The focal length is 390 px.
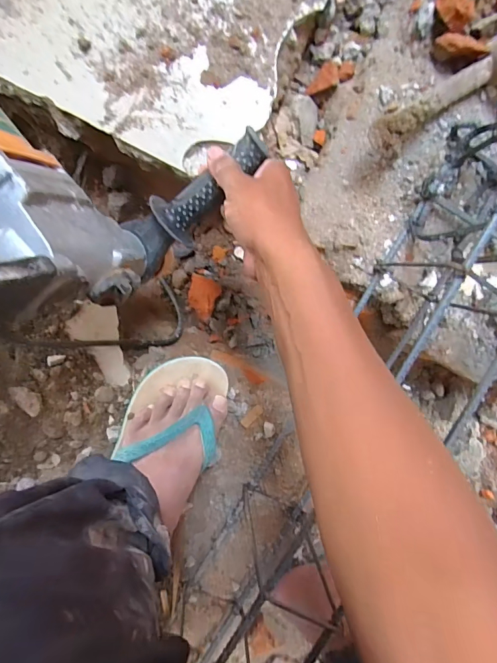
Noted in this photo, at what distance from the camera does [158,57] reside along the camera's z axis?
45.9 centimetres

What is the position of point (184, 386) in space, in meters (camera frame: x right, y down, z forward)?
(-0.082, 0.071, 0.501)

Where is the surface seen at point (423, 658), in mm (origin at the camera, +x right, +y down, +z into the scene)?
(85, 159, 191)

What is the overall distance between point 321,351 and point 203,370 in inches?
10.16

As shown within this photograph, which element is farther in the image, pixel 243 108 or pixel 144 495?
pixel 243 108

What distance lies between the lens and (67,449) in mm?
505

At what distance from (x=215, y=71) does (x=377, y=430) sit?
44.9 centimetres

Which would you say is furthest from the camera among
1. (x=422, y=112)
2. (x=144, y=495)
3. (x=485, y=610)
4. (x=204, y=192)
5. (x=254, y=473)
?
(x=254, y=473)

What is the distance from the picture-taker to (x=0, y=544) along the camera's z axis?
0.140 m

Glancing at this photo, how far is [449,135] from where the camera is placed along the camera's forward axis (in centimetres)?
50.3

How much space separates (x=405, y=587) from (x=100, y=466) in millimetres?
238

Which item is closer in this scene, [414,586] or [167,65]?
[414,586]

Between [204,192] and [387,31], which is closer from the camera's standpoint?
[204,192]

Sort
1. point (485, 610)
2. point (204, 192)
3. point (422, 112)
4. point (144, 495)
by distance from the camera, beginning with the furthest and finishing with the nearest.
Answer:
point (422, 112) > point (204, 192) > point (144, 495) > point (485, 610)

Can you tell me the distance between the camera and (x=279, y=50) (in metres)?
0.469

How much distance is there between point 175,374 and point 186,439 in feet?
0.272

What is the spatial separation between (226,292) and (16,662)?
531mm

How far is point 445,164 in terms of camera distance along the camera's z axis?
50.6cm

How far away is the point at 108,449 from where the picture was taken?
524 mm

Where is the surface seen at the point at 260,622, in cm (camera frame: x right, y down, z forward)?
(1.8, 43.7, 58.6)

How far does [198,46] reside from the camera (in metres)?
0.460

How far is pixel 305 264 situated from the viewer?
30.7 cm

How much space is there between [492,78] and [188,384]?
1.789 feet
